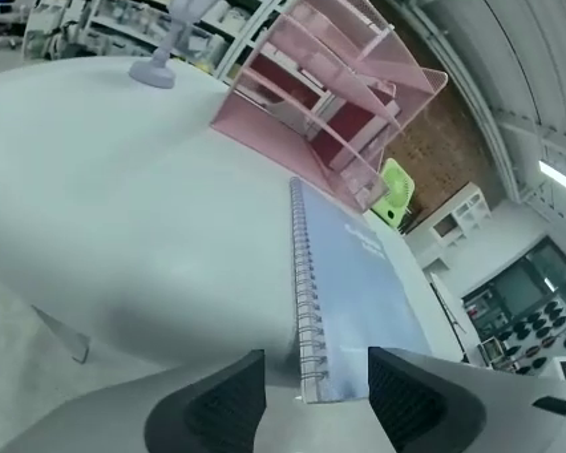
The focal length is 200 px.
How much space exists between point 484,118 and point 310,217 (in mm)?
3518

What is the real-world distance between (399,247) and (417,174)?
10.102 ft

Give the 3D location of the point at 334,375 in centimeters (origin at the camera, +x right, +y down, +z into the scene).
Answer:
(2.7, 8.4, 9.2)

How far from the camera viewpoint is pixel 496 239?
99.19 inches

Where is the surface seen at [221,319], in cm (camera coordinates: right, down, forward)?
(-3.3, 4.7, 9.6)

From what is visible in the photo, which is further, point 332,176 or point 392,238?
point 392,238

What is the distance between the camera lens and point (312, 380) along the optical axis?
8.6 centimetres

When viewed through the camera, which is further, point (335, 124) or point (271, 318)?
point (335, 124)

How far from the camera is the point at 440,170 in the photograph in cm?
262.0

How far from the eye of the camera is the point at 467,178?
2597 millimetres

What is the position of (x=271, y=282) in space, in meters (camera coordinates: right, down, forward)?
(-0.008, 0.037, 0.132)

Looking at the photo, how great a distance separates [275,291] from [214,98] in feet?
1.289

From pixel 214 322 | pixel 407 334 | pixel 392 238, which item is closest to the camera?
pixel 214 322

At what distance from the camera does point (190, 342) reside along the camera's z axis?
8.1 cm

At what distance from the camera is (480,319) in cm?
240.7

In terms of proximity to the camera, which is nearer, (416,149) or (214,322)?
(214,322)

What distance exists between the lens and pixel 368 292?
176 mm

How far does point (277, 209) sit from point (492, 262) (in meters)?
4.435

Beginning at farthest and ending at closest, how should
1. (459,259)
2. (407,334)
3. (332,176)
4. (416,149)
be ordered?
(459,259), (416,149), (332,176), (407,334)

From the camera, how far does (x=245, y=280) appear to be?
0.396ft

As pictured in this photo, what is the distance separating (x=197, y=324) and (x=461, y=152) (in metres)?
3.854

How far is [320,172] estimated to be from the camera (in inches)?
15.65

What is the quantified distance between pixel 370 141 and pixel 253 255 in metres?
0.420
